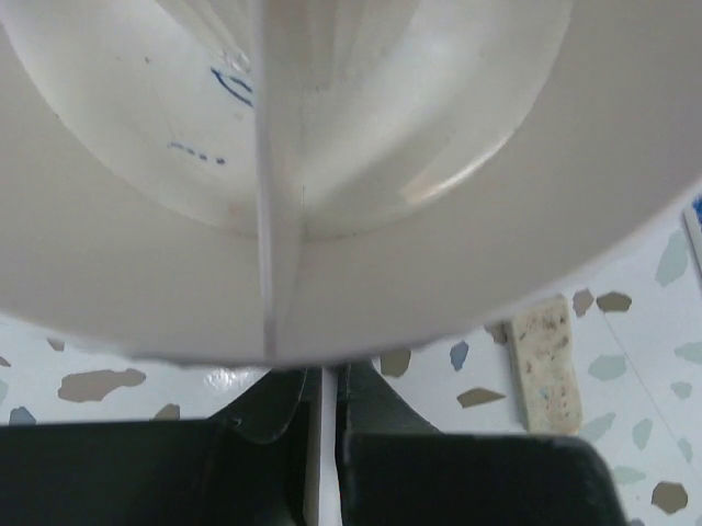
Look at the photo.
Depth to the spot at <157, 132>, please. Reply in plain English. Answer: That's 4.5 inches.
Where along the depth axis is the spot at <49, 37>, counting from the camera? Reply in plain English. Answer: 4.2 inches or so.
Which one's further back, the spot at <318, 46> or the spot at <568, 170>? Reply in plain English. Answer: the spot at <318, 46>
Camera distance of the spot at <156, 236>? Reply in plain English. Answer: Around 3.7 inches.
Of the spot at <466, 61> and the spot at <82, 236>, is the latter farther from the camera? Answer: no
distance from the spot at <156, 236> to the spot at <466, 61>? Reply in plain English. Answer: It's about 3.4 inches.
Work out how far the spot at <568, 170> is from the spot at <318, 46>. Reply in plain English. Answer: About 2.6 inches, straight-line.
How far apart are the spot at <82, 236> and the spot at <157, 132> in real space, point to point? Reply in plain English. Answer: Estimated: 1.8 inches.
